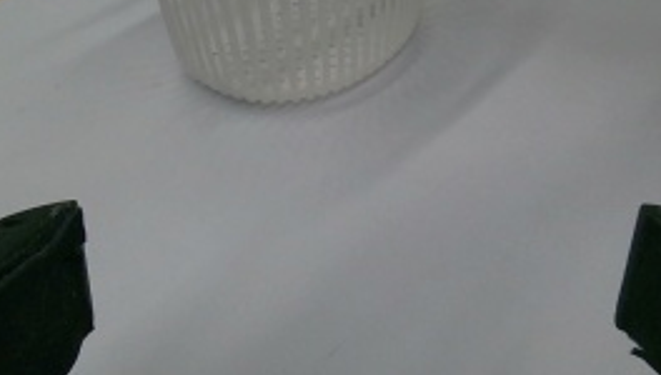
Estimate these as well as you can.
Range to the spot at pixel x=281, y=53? 0.219 m
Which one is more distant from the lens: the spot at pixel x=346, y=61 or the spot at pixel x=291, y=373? The spot at pixel x=346, y=61
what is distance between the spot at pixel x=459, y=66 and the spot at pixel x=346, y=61 0.059 m
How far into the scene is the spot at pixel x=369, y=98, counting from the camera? 0.245 m
